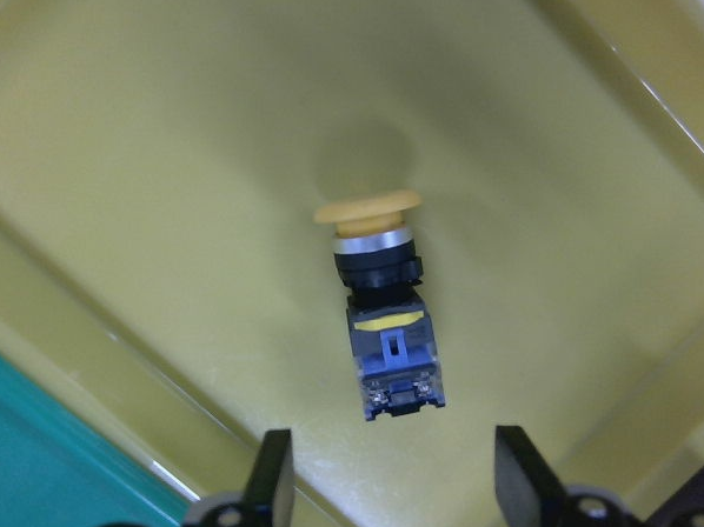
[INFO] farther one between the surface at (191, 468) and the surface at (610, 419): the surface at (610, 419)
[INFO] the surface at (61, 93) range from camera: 20 cm
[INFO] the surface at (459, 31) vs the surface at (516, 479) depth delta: 8 cm
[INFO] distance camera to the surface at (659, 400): 22 cm
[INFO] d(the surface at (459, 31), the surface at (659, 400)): 17 cm
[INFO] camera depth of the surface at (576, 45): 21 cm
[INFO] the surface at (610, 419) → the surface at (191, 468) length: 17 cm
